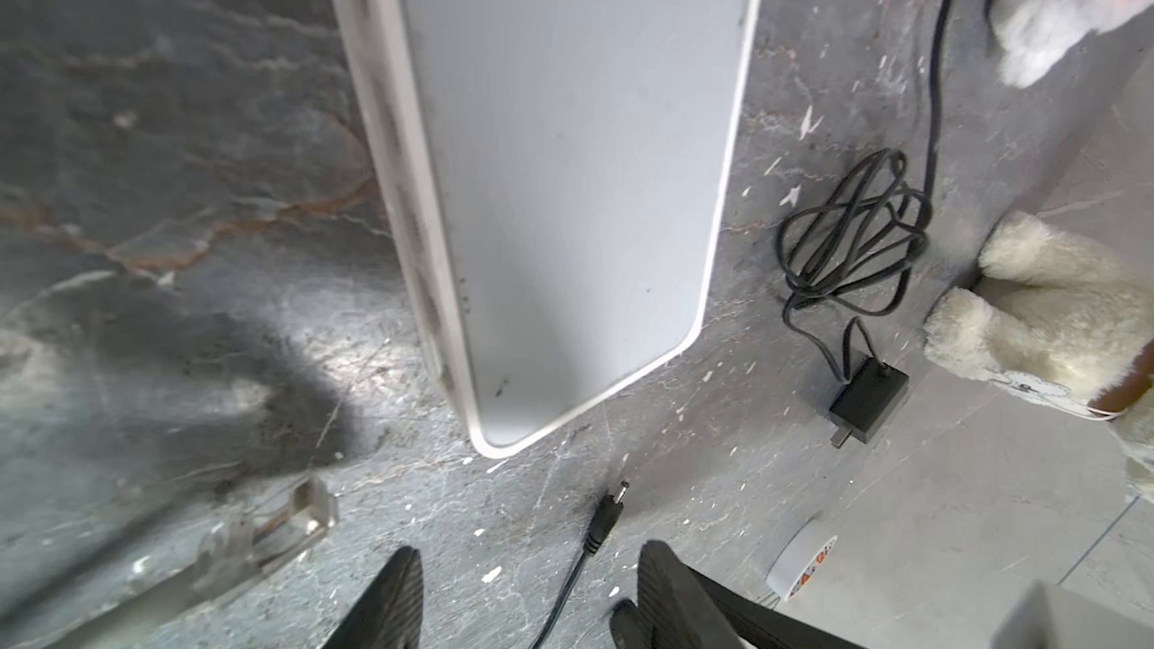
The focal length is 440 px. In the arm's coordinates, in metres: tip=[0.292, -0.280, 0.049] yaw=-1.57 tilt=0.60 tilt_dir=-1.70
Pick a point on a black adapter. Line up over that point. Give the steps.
Black adapter: at (865, 402)
Going straight down, the gripper lands at: (446, 456)
Error right in the picture ≈ 0.305 m
Error up in the picture ≈ -0.117 m, ignoring height (the point only appears above the landing spot because of the viewpoint)
Picture right, in the arm's axes = (cos(yaw), sin(yaw)) = (cos(-1.57), sin(-1.57)) = (0.001, -1.000)
Picture up, in the arm's axes = (-sin(yaw), cos(yaw)) = (1.000, 0.001)
Move = error right * picture right + error up * picture up = 0.305 * (0.001, -1.000) + (-0.117) * (1.000, 0.001) = (-0.117, -0.305) m
New position = tip + move = (0.292, -0.280) + (-0.117, -0.305) = (0.175, -0.585) m
Distance to move = sqrt((-0.117)^2 + (-0.305)^2) = 0.327 m
Lined up already (within 0.02 m)? 0.327 >= 0.02, so no
